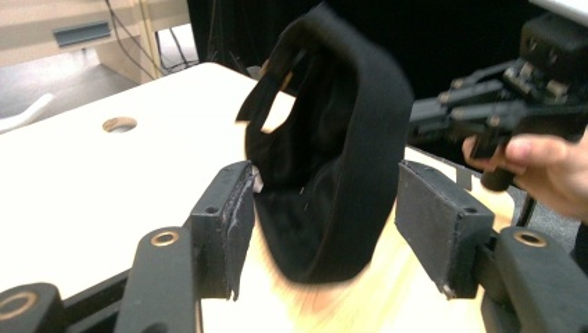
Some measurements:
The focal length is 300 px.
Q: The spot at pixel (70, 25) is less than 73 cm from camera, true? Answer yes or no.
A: No
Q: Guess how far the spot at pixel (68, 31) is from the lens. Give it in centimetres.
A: About 118.0 cm
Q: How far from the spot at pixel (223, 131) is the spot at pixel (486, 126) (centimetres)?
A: About 34.4 cm
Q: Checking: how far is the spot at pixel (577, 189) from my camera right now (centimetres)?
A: About 23.9 cm
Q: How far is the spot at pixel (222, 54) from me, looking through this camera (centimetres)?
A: About 147.9 cm
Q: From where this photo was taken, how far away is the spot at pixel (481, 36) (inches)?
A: About 31.7 in
